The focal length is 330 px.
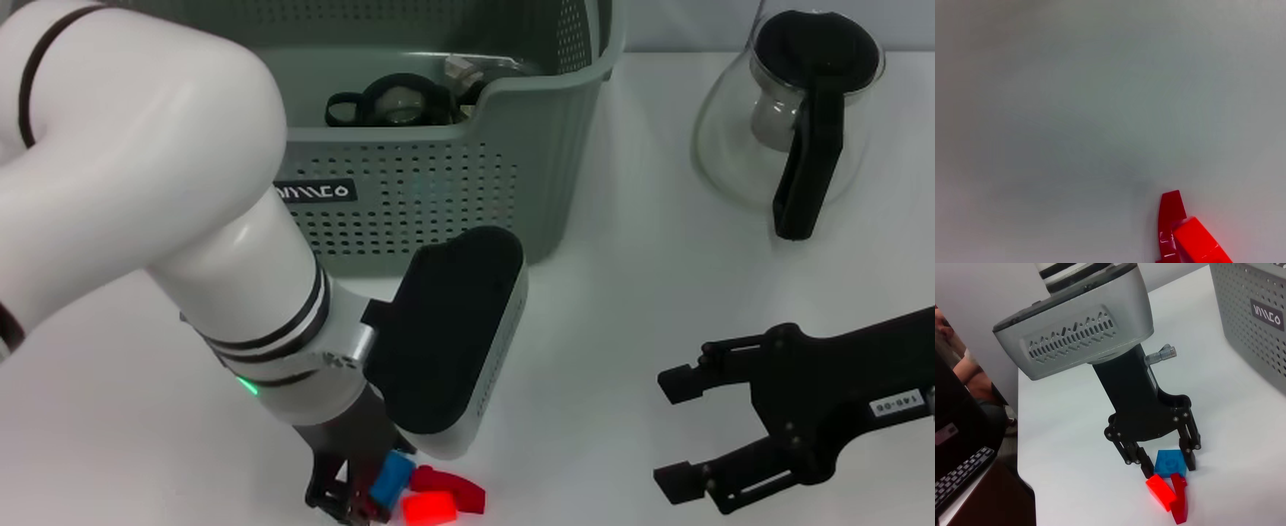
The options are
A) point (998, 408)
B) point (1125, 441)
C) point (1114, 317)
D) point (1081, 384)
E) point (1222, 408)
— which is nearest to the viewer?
point (1114, 317)

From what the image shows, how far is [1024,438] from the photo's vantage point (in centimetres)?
51.0

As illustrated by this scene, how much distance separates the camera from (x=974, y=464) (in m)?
0.816

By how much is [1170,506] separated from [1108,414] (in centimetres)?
18.4

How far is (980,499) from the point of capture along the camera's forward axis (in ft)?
2.657

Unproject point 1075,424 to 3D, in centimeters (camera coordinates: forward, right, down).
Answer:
(48.8, -5.6, 4.1)

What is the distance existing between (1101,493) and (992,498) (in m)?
0.568

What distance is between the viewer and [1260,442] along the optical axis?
13.74 inches

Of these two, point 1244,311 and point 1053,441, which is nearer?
point 1244,311

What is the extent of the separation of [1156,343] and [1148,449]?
237 millimetres

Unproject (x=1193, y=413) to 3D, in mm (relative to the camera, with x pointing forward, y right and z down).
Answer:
(416, 100, 22)

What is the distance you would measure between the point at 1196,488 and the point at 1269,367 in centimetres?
16.4

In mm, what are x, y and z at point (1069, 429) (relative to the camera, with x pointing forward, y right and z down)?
(484, -64, 49)

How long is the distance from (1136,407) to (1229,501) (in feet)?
0.408

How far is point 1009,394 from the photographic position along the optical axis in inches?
32.86

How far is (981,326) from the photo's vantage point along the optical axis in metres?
0.726

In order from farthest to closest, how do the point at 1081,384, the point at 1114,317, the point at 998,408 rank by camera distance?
the point at 998,408
the point at 1081,384
the point at 1114,317

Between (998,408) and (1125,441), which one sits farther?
(998,408)

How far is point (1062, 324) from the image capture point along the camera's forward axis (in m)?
0.213

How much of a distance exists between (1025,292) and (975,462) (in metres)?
0.426

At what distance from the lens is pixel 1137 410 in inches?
11.82

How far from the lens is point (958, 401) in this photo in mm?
663
